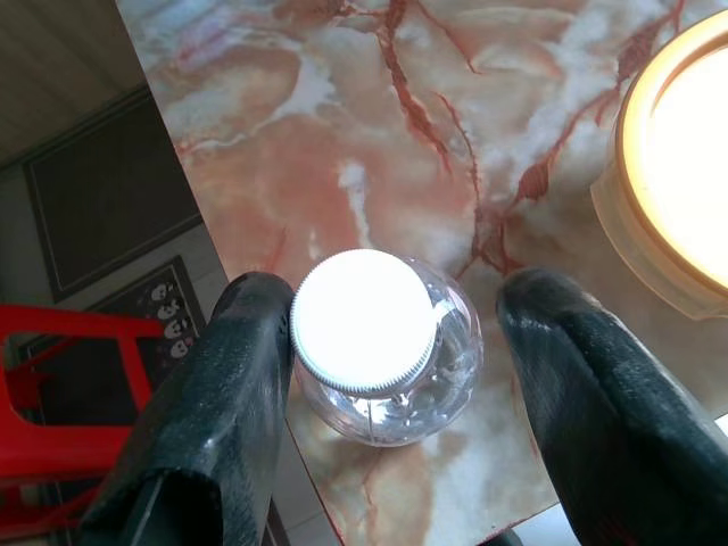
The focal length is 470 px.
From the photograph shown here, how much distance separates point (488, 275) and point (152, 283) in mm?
982

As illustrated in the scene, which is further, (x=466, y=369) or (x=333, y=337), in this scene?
(x=466, y=369)

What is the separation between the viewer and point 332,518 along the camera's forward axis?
0.679 ft

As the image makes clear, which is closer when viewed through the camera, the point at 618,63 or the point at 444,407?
the point at 444,407

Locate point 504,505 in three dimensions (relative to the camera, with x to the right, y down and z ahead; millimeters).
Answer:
(58, 100, 194)

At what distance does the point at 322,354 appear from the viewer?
8.3 cm

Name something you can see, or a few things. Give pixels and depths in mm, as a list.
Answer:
- white cap (364, 322): 86 mm

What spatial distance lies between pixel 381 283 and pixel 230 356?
0.033 m

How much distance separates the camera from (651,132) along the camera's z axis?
6.64 inches

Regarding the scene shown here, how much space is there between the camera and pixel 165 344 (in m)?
0.991

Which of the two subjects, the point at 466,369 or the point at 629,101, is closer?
the point at 466,369

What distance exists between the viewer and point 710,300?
5.94 inches

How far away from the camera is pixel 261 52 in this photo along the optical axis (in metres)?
0.293

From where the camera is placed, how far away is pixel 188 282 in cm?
102.0

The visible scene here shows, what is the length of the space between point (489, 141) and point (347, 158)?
7.7 cm

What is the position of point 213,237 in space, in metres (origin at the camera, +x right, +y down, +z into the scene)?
(-0.087, -0.019, 0.260)

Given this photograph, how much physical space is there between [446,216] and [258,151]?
118 millimetres

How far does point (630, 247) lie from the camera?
0.167m
